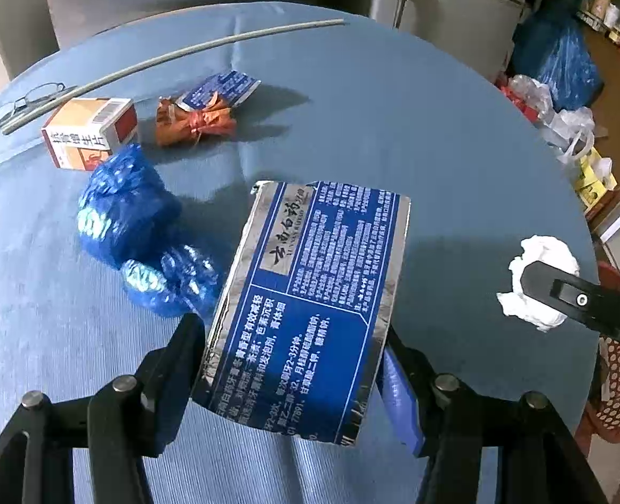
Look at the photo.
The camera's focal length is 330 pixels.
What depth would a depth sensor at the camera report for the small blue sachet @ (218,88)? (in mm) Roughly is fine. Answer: 271
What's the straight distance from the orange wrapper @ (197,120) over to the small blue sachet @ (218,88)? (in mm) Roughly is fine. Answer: 53
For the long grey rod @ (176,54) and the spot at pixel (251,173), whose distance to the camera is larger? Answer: long grey rod @ (176,54)
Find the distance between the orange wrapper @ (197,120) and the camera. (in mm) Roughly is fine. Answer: 243
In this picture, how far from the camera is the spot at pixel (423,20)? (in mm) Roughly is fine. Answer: 674
